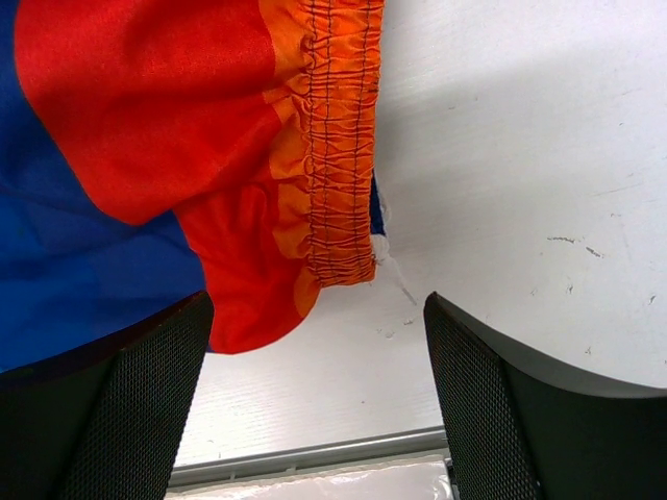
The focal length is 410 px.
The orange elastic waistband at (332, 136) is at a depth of 6.5 in.
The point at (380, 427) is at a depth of 12.4 in.
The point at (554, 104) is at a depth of 7.6 in.
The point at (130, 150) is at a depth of 6.9 in.
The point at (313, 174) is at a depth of 6.9 in.
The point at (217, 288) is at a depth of 8.7 in.
